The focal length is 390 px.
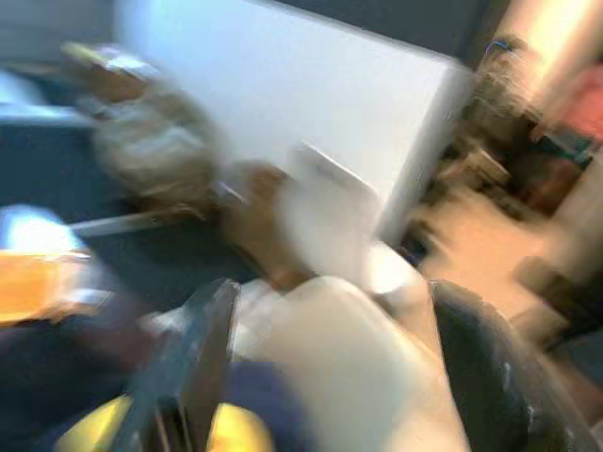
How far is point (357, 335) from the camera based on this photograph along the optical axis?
1.718 feet

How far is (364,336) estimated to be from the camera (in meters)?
0.52

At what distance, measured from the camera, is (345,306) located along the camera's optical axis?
1.793 feet

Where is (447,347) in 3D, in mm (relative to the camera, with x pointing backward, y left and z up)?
(-98, -36, -31)

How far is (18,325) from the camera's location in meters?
0.41

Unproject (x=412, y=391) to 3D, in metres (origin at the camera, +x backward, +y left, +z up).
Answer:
(-0.451, -0.126, -0.196)

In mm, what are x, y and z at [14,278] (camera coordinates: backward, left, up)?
(-442, 335, -62)

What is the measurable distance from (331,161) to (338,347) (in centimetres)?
49.0

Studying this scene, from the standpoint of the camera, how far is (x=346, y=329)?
1.759 feet

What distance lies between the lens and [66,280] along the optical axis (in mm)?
461

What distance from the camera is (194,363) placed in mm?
75

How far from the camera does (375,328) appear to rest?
51.1 centimetres

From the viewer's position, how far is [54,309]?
422 mm
